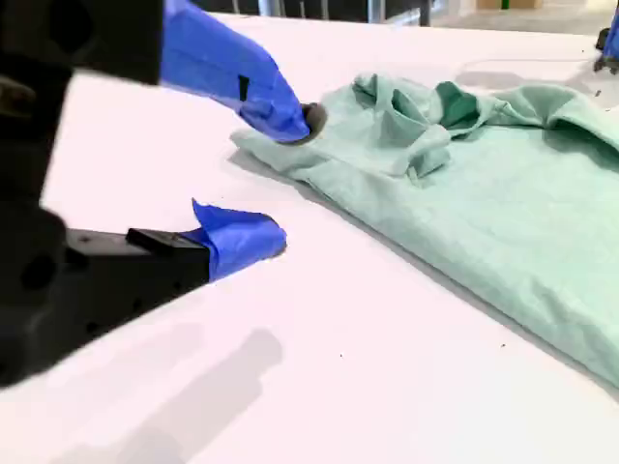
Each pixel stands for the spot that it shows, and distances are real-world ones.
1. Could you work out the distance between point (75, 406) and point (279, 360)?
6.3 centimeters
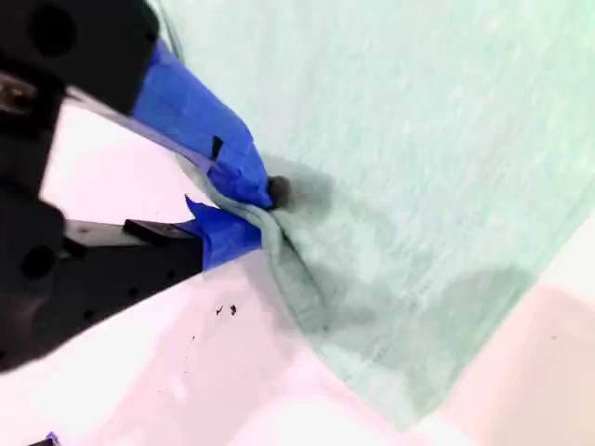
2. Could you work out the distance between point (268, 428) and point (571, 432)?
11.0 centimeters
